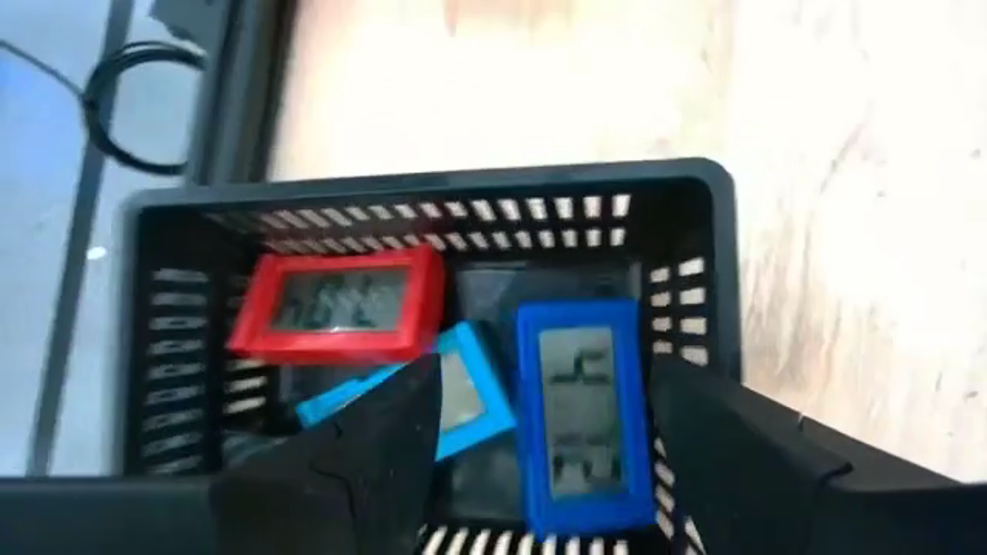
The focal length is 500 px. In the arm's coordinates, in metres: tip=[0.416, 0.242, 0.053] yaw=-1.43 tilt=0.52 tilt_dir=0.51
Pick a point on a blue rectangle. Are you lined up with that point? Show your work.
Blue rectangle: pixel (582, 415)
Going straight down, the gripper lands at: (557, 365)
Offset right in the picture ~ 0.006 m
Offset up in the picture ~ -0.013 m
Picture right, in the arm's axes = (cos(yaw), sin(yaw)) = (cos(-1.43), sin(-1.43)) = (0.140, -0.990)
Picture up, in the arm's axes = (-sin(yaw), cos(yaw)) = (0.990, 0.140)
Move = offset right * picture right + offset up * picture up = 0.006 * (0.140, -0.990) + (-0.013) * (0.990, 0.140) = (-0.012, -0.008) m
Goal = tip + move = (0.416, 0.242) + (-0.012, -0.008) = (0.404, 0.234) m
Length of the move = sqrt((-0.012)**2 + (-0.008)**2) = 0.014 m
Lined up (within 0.02 m)? 0.014 < 0.02, so yes
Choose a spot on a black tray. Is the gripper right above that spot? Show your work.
Black tray: pixel (677, 232)
Going straight down, the gripper lands at: (557, 365)
Offset right in the picture ~ 0.031 m
Offset up in the picture ~ 0.032 m
Picture right, in the arm's axes = (cos(yaw), sin(yaw)) = (cos(-1.43), sin(-1.43)) = (0.140, -0.990)
Picture up, in the arm's axes = (-sin(yaw), cos(yaw)) = (0.990, 0.140)
Move = offset right * picture right + offset up * picture up = 0.031 * (0.140, -0.990) + 0.032 * (0.990, 0.140) = (0.036, -0.026) m
Goal = tip + move = (0.416, 0.242) + (0.036, -0.026) = (0.452, 0.216) m
Length of the move = sqrt(0.036**2 + (-0.026)**2) = 0.044 m
Lined up (within 0.02 m)? 0.044 >= 0.02, so no
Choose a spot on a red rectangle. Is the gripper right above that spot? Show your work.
Red rectangle: pixel (335, 302)
Going straight down, the gripper lands at: (557, 365)
Offset right in the picture ~ -0.064 m
Offset up in the picture ~ 0.019 m
Picture right, in the arm's axes = (cos(yaw), sin(yaw)) = (cos(-1.43), sin(-1.43)) = (0.140, -0.990)
Picture up, in the arm's axes = (-sin(yaw), cos(yaw)) = (0.990, 0.140)
Move = offset right * picture right + offset up * picture up = -0.064 * (0.140, -0.990) + 0.019 * (0.990, 0.140) = (0.010, 0.066) m
Goal = tip + move = (0.416, 0.242) + (0.010, 0.066) = (0.426, 0.308) m
Length of the move = sqrt(0.010**2 + 0.066**2) = 0.067 m
Lined up (within 0.02 m)? 0.067 >= 0.02, so no
